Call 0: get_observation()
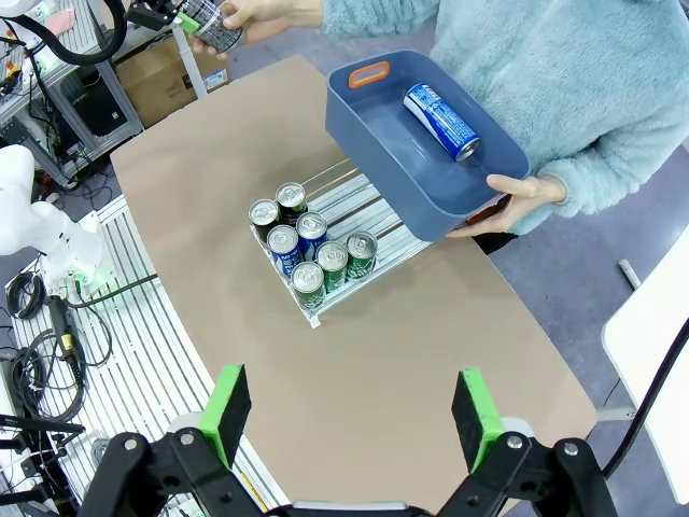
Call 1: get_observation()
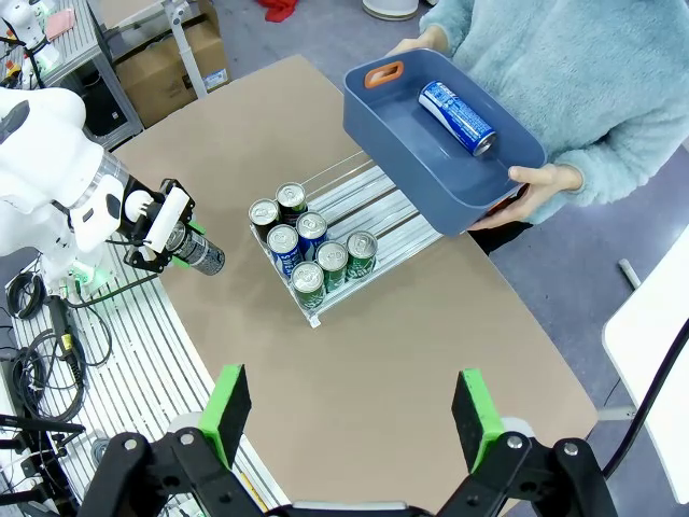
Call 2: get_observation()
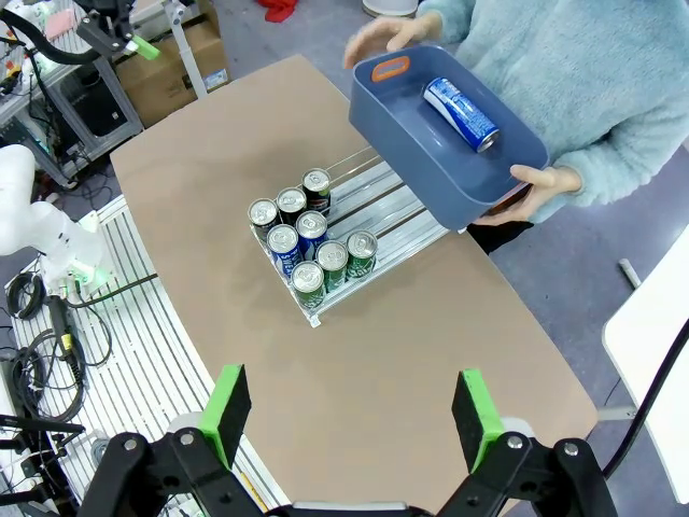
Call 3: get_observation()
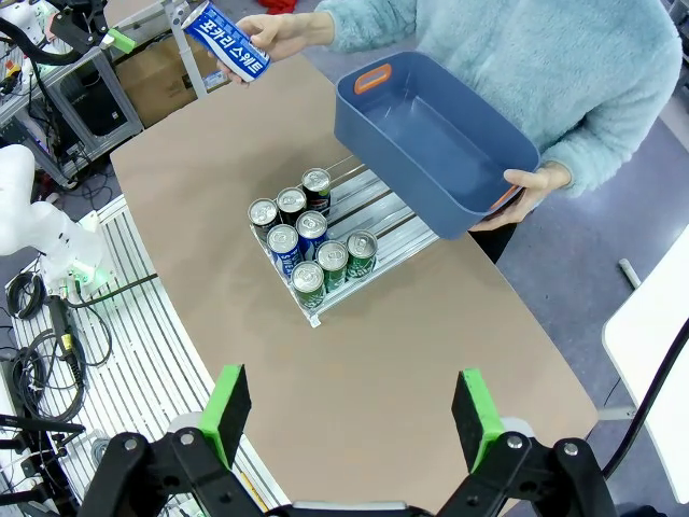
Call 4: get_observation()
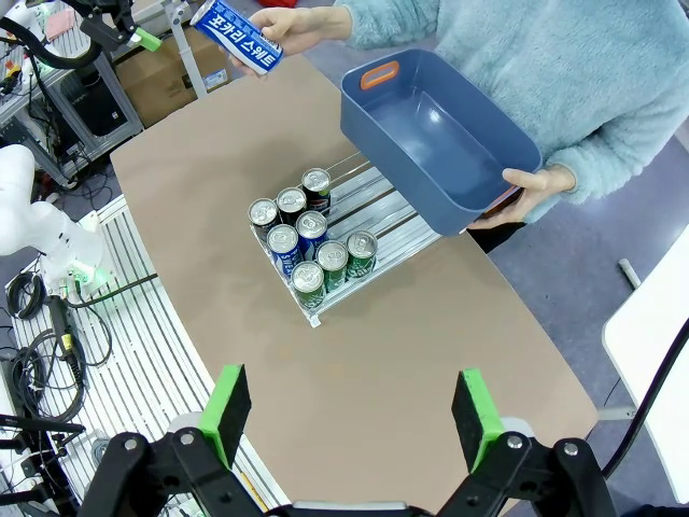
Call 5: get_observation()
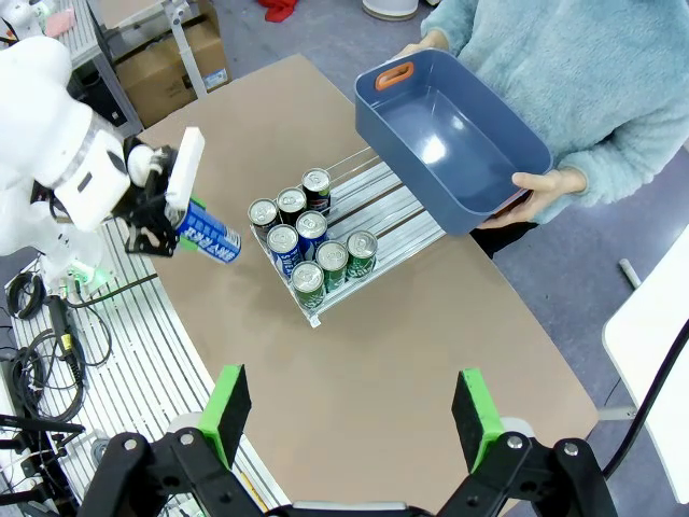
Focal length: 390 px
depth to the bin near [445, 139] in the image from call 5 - 610 millimeters
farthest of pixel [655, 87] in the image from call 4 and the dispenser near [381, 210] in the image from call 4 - The dispenser near [381, 210] in the image from call 4
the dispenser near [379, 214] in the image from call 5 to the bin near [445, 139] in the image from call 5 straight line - 236 millimeters
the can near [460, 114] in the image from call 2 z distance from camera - 563 millimeters
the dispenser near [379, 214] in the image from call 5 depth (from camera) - 799 millimeters
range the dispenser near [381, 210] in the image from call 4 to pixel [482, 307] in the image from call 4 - 288 millimeters
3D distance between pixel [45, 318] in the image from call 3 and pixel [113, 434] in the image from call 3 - 391 millimeters
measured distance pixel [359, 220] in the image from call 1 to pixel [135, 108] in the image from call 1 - 1693 millimeters
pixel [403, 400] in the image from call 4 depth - 674 millimeters
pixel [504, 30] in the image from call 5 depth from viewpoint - 517 millimeters
